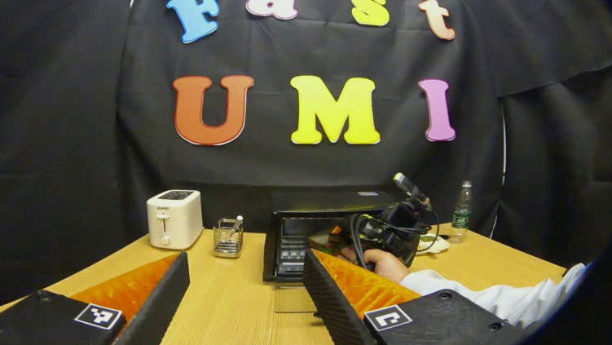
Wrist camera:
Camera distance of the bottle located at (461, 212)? From where the picture was taken, the bottle located at (461, 212) is about 66.5cm away.
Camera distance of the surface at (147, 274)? From where the picture was taken, the surface at (147, 274) is about 10.5cm away.
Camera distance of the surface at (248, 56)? From where the picture was taken, the surface at (248, 56) is about 88.0cm away.
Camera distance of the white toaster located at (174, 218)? From where the picture was taken, the white toaster located at (174, 218) is about 59.1cm away.
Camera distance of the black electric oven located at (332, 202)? From where the picture was taken, the black electric oven located at (332, 202) is about 56.9cm away.
